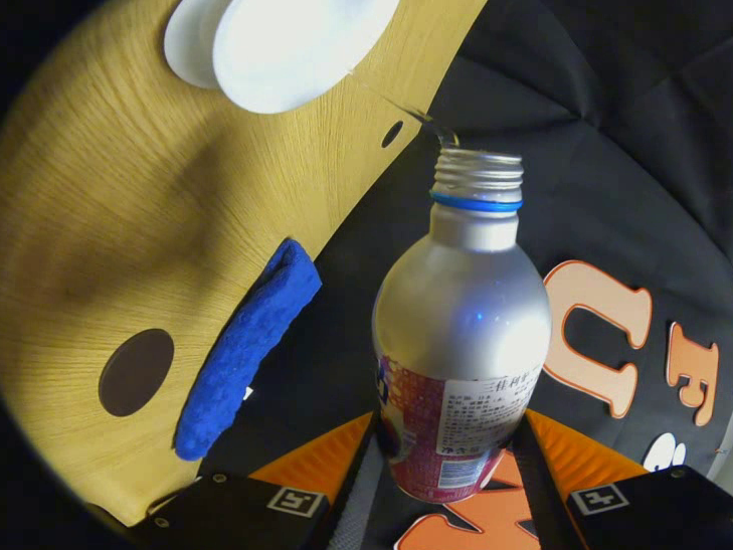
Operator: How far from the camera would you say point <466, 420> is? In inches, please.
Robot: about 3.3 in
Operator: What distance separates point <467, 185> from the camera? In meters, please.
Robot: about 0.076 m
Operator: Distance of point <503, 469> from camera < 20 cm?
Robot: no
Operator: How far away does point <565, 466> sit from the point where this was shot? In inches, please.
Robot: about 2.8 in
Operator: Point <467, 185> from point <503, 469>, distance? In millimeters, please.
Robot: about 493 mm
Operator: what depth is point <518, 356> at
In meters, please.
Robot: about 0.075 m
